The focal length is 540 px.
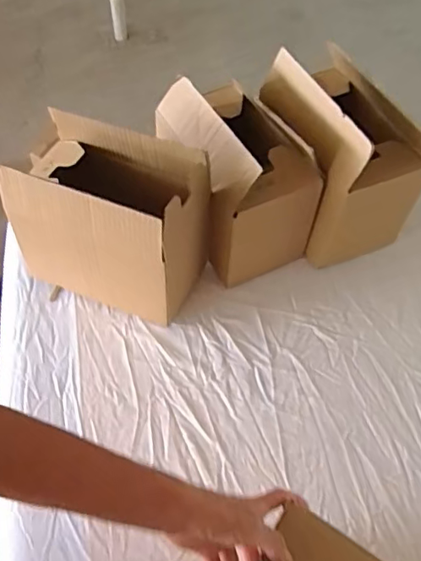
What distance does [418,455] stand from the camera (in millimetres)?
681

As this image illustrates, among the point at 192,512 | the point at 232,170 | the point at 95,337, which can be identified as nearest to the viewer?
the point at 192,512

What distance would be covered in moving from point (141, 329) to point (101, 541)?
286 millimetres

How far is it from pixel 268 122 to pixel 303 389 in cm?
35.6

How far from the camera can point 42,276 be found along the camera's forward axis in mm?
799

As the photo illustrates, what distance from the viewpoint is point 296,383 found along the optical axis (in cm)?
73.5

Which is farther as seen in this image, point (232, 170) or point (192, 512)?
point (232, 170)

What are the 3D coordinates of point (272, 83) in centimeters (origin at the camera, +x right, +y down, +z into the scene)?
(8.2, -27.5, 78.3)

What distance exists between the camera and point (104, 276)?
0.716 m

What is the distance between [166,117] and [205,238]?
0.180 m

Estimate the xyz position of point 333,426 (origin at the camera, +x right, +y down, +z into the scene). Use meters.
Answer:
(0.151, 0.184, 0.697)

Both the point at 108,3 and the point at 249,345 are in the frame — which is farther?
the point at 108,3

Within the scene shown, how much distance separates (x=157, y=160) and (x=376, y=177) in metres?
0.282

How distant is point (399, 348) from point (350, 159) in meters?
0.272

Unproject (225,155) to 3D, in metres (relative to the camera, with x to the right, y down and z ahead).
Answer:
(0.015, -0.157, 0.693)

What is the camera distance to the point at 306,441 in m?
0.685

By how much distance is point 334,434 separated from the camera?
69.1 cm

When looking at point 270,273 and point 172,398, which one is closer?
point 172,398

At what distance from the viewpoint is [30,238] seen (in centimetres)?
69.1

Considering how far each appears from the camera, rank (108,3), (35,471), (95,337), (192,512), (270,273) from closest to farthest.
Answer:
(35,471), (192,512), (95,337), (270,273), (108,3)

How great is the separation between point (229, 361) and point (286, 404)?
9.5 centimetres

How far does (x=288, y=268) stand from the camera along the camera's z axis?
0.843 meters

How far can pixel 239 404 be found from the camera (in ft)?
2.346
